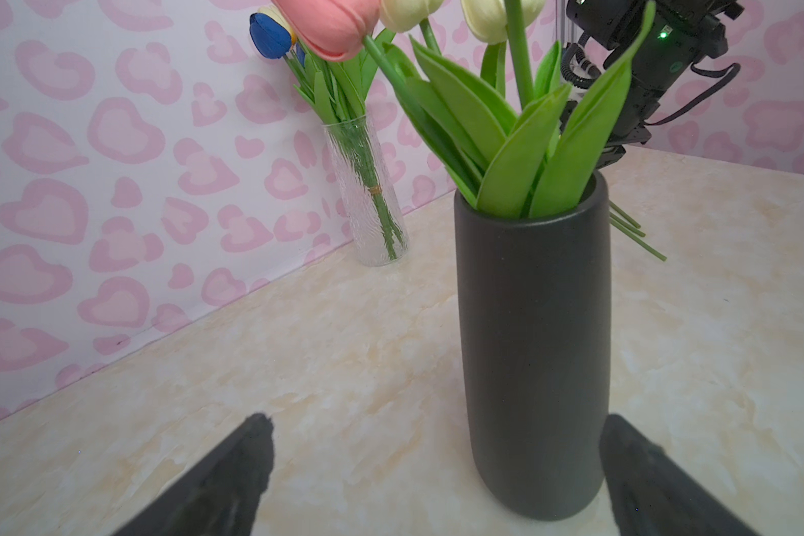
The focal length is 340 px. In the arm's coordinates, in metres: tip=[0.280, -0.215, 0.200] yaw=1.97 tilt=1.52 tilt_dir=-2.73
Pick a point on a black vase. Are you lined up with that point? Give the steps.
Black vase: pixel (532, 345)
Where the gripper would land, going straight down: below the picture
Offset right in the picture ≈ 0.042 m
Offset up in the picture ≈ 0.057 m
Picture right, in the arm's axes = (cos(yaw), sin(yaw)) = (cos(1.97), sin(1.97)) = (-0.389, 0.921)
Picture up, in the arm's axes = (-sin(yaw), cos(yaw)) = (-0.921, -0.389)
Move = offset right × picture right + offset up × picture up = 0.042 × (-0.389, 0.921) + 0.057 × (-0.921, -0.389) = (-0.069, 0.017) m
Goal = tip + move = (0.280, -0.215) + (-0.069, 0.017) = (0.211, -0.198) m
Length of the move = √((-0.069)² + 0.017²) = 0.071 m
Lined up (within 0.02 m)? 0.071 ≥ 0.02, so no
